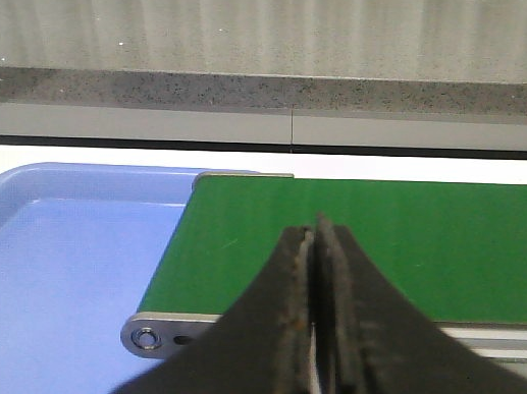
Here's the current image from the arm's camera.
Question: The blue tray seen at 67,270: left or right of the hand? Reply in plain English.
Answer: Left, judging by the image.

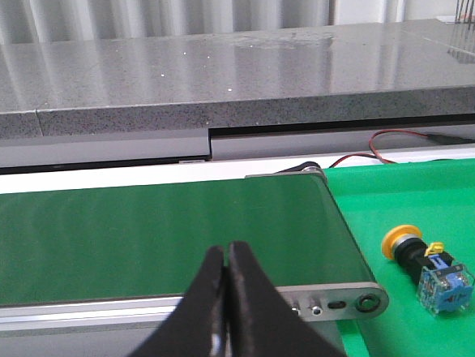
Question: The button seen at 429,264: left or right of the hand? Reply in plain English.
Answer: Right, judging by the image.

